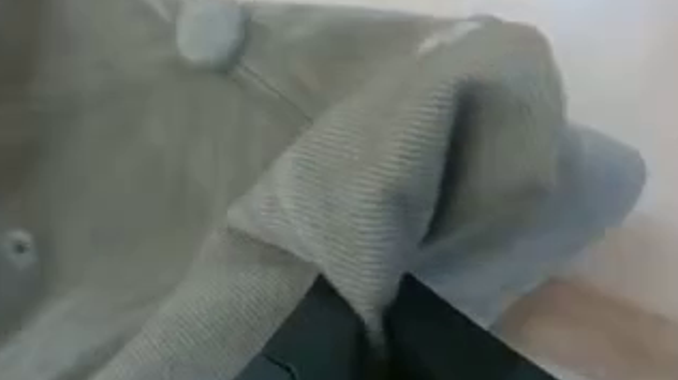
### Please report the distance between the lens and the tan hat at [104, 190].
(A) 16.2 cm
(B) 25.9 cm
(A) 16.2 cm

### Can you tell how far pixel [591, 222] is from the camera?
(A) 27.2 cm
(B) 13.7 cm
(B) 13.7 cm

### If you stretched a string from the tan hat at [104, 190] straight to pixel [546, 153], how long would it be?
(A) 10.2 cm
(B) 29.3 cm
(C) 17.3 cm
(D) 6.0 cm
(A) 10.2 cm

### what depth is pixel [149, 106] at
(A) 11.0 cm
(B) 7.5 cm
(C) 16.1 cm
(C) 16.1 cm

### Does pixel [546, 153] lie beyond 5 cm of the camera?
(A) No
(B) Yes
(B) Yes

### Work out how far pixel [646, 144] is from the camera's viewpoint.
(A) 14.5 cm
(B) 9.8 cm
(A) 14.5 cm

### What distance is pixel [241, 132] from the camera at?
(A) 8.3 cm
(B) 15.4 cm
(B) 15.4 cm

